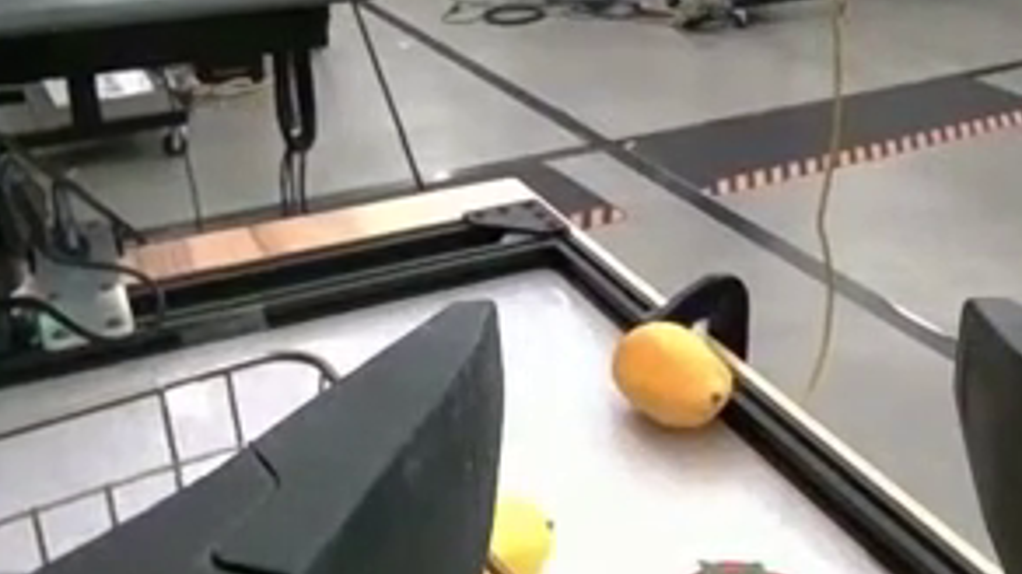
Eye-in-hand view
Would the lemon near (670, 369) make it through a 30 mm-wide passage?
No.
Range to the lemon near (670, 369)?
619 mm.
